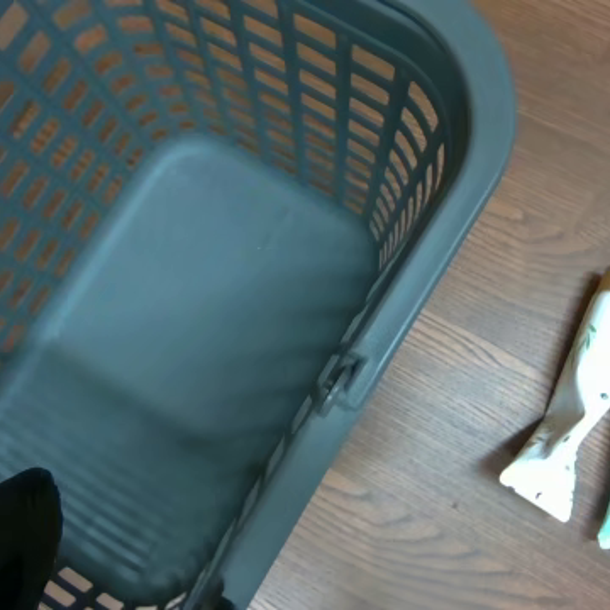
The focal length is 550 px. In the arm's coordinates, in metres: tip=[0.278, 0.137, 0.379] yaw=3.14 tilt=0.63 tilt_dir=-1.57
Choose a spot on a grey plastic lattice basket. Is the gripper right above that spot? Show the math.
Grey plastic lattice basket: pixel (476, 102)
Where the gripper would land: (340, 455)
Gap right in the picture ≈ 0.049 m
Gap up in the picture ≈ 0.125 m
Picture right, in the arm's axes = (cos(yaw), sin(yaw)) = (cos(3.14), sin(3.14)) = (-1.000, 0.002)
Picture up, in the arm's axes = (-sin(yaw), cos(yaw)) = (-0.002, -1.000)
Move = gap right × picture right + gap up × picture up = 0.049 × (-1.000, 0.002) + 0.125 × (-0.002, -1.000) = (-0.049, -0.125) m
Target = tip + move = (0.278, 0.137) + (-0.049, -0.125) = (0.229, 0.012) m
Length of the move = √((-0.049)² + (-0.125)²) = 0.134 m
Lined up (within 0.02 m)? 0.134 ≥ 0.02, so no
